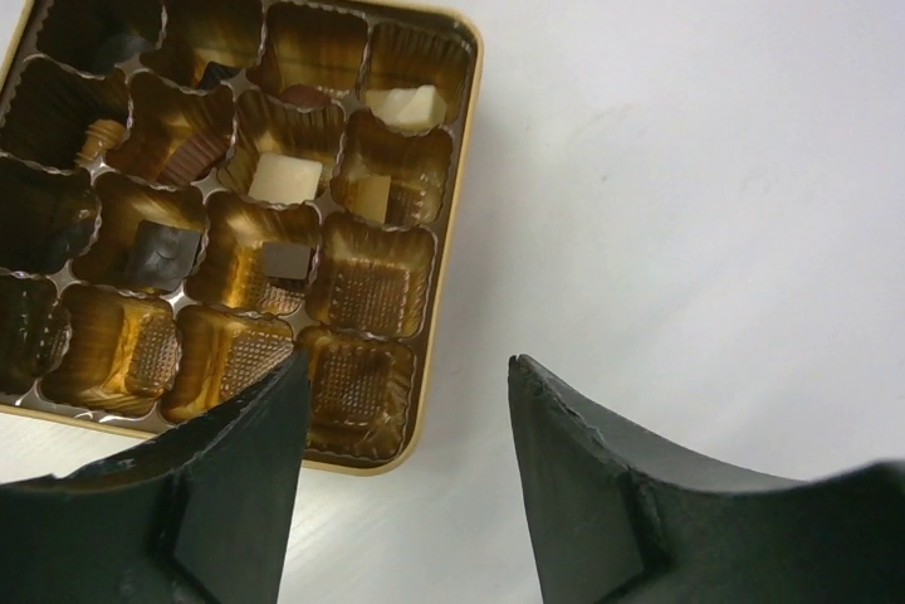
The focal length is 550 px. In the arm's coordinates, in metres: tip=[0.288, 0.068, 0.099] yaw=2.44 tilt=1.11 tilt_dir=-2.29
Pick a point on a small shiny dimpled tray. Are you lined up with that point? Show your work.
Small shiny dimpled tray: pixel (202, 208)
Spot straight below the gripper: (403, 380)
Gap right in the image ≈ -0.078 m
Gap up in the image ≈ 0.066 m
Image right, in the arm's axes = (cos(yaw), sin(yaw)) = (cos(2.44), sin(2.44)) = (-0.764, 0.645)
Image up, in the arm's axes = (-sin(yaw), cos(yaw)) = (-0.645, -0.764)
Move = gap right · image right + gap up · image up = -0.078 · (-0.764, 0.645) + 0.066 · (-0.645, -0.764) = (0.017, -0.101) m
Target = tip + move = (0.288, 0.068) + (0.017, -0.101) = (0.305, -0.033) m
Distance to move = √(0.017² + (-0.101)²) = 0.102 m
Lined up (within 0.02 m)? 0.102 ≥ 0.02, so no
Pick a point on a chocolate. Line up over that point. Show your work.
Chocolate: pixel (162, 257)
Spot straight below the gripper: (403, 380)
Gap right in the image ≈ -0.097 m
Gap up in the image ≈ 0.050 m
Image right, in the arm's axes = (cos(yaw), sin(yaw)) = (cos(2.44), sin(2.44)) = (-0.764, 0.645)
Image up, in the arm's axes = (-sin(yaw), cos(yaw)) = (-0.645, -0.764)
Move = gap right · image right + gap up · image up = -0.097 · (-0.764, 0.645) + 0.050 · (-0.645, -0.764) = (0.042, -0.101) m
Target = tip + move = (0.288, 0.068) + (0.042, -0.101) = (0.330, -0.033) m
Distance to move = √(0.042² + (-0.101)²) = 0.109 m
Lined up before the move (within 0.02 m)? 0.109 ≥ 0.02, so no
